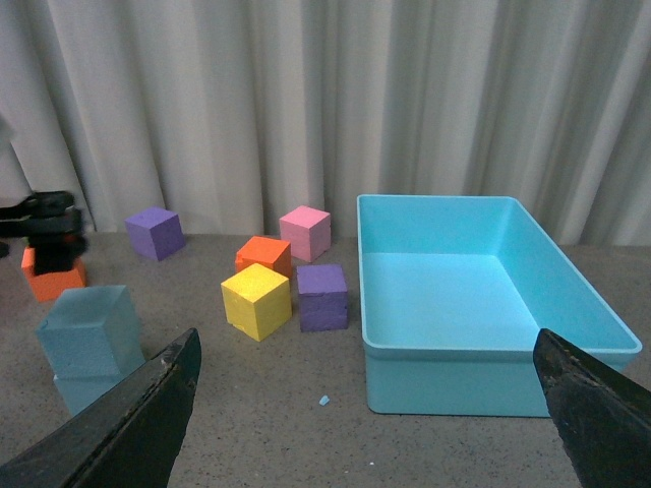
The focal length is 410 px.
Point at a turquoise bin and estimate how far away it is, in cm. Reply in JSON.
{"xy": [464, 279], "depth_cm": 60.0}
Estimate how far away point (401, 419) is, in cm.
39.5
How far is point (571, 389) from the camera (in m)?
0.09
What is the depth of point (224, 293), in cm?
49.1
